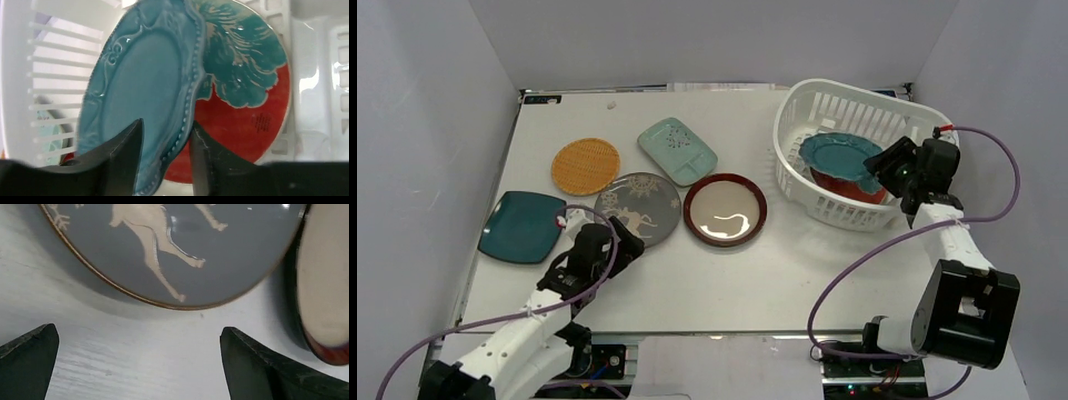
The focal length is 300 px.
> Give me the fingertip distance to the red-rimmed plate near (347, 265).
0.275 metres
